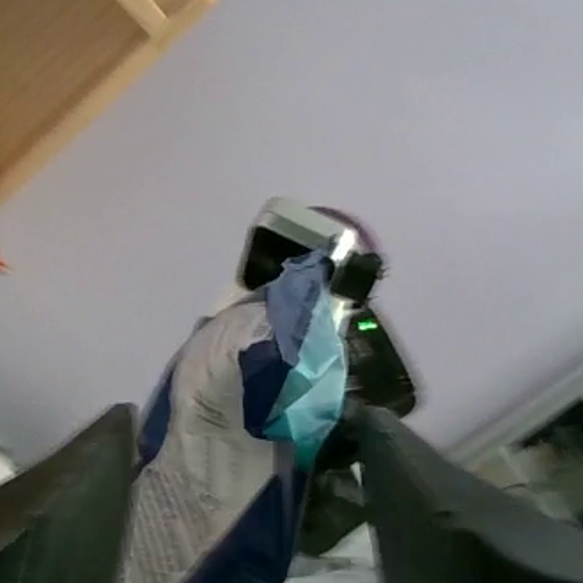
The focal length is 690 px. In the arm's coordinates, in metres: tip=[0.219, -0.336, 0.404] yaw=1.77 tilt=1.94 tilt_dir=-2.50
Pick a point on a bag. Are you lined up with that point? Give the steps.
Bag: at (194, 514)
Going straight down, the gripper lands at: (252, 425)
Gap right in the picture ≈ 0.015 m (as if seen from straight overhead; perspective puts the point's pixel left of the landing spot)
Gap up in the picture ≈ 0.020 m (as if seen from straight overhead; perspective puts the point's pixel below the landing spot)
Picture right, in the arm's axes = (cos(yaw), sin(yaw)) = (cos(1.77), sin(1.77)) = (-0.198, 0.980)
Picture up, in the arm's axes = (-sin(yaw), cos(yaw)) = (-0.980, -0.198)
Move = gap right × picture right + gap up × picture up = 0.015 × (-0.198, 0.980) + 0.020 × (-0.980, -0.198) = (-0.023, 0.011) m
Target = tip + move = (0.219, -0.336) + (-0.023, 0.011) = (0.196, -0.325) m
Length of the move = √((-0.023)² + 0.011²) = 0.025 m
Lined up (within 0.02 m)? 0.025 ≥ 0.02, so no
